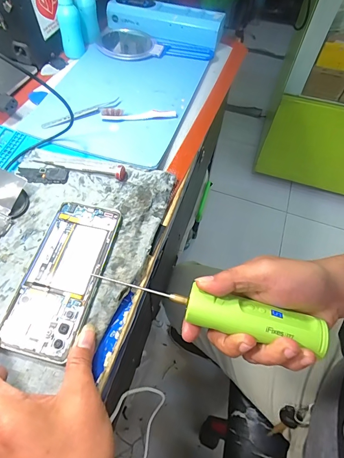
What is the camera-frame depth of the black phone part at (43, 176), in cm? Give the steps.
Opposite edges: (18, 174), (69, 173)
Real size across the view ≈ 6.2 cm
Size in pixels = √((69 − 18)² + (174 − 173)²) = 51 px
Focal length ≈ 310 px
Depth = focal length × real size / size in pixels = 310 × 6.2 / 51 = 37.7 cm
